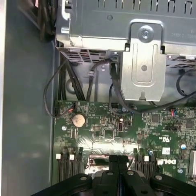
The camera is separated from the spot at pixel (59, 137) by 27 centimeters.
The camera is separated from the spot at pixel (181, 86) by 27 centimeters.
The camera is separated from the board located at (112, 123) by 26 centimeters.
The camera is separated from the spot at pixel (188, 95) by 24 centimeters.
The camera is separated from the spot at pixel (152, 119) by 26 centimeters.
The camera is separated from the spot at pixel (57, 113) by 26 centimeters.
